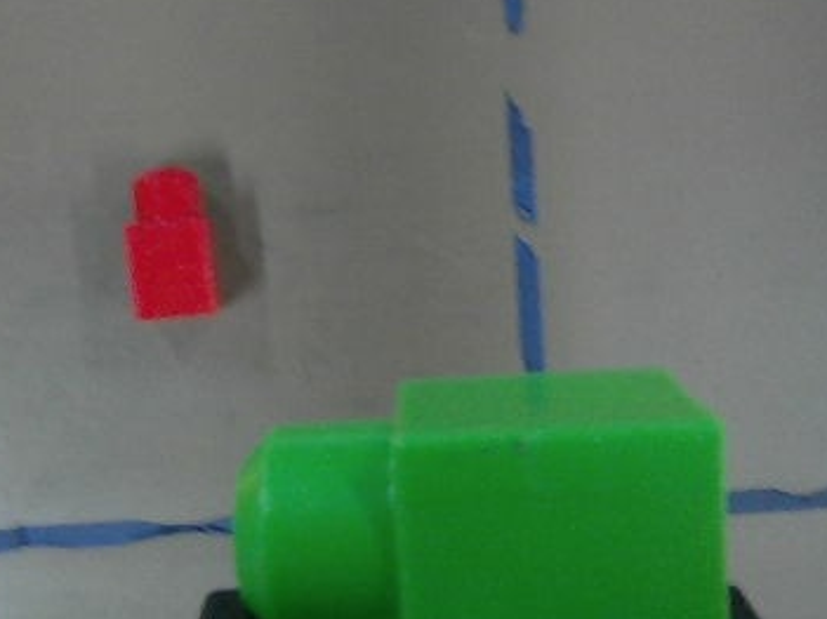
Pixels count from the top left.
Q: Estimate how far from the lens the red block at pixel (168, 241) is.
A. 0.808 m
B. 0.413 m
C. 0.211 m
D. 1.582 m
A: B.
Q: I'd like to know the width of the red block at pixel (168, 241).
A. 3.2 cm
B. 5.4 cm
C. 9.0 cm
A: A.
